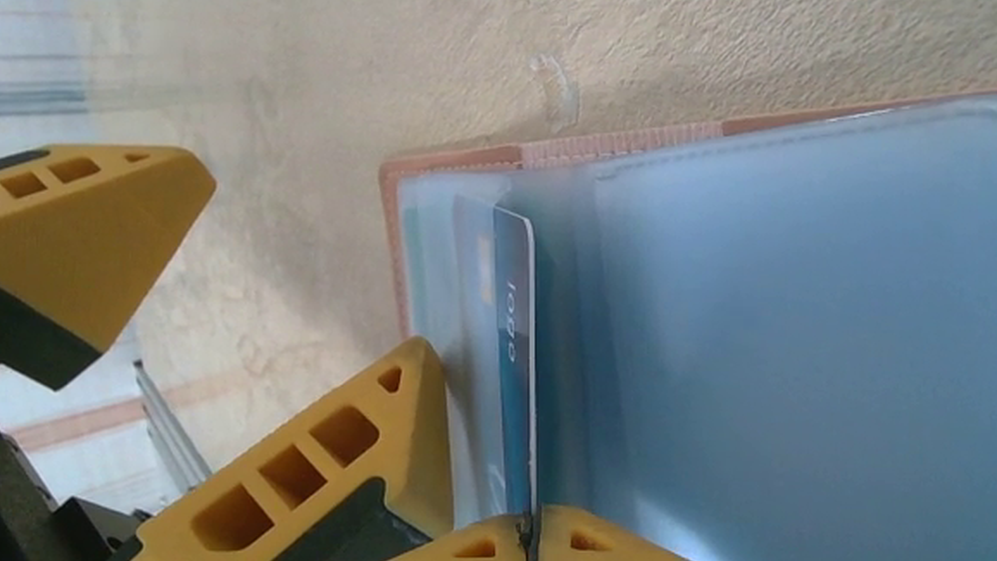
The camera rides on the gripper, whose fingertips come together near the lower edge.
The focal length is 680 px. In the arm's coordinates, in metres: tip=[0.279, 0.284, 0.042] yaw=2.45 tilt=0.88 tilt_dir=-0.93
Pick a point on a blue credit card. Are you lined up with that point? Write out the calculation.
Blue credit card: pixel (511, 354)
Going straight down, the gripper lands at: (654, 482)
Offset right in the picture ≈ -0.025 m
Offset up in the picture ≈ 0.017 m
Picture right, in the arm's axes = (cos(yaw), sin(yaw)) = (cos(2.45), sin(2.45)) = (-0.770, 0.638)
Picture up, in the arm's axes = (-sin(yaw), cos(yaw)) = (-0.638, -0.770)
Move = offset right · picture right + offset up · picture up = -0.025 · (-0.770, 0.638) + 0.017 · (-0.638, -0.770) = (0.008, -0.029) m
Goal = tip + move = (0.279, 0.284) + (0.008, -0.029) = (0.287, 0.255) m
Length of the move = √(0.008² + (-0.029)²) = 0.030 m
Lined up (within 0.02 m)? 0.030 ≥ 0.02, so no
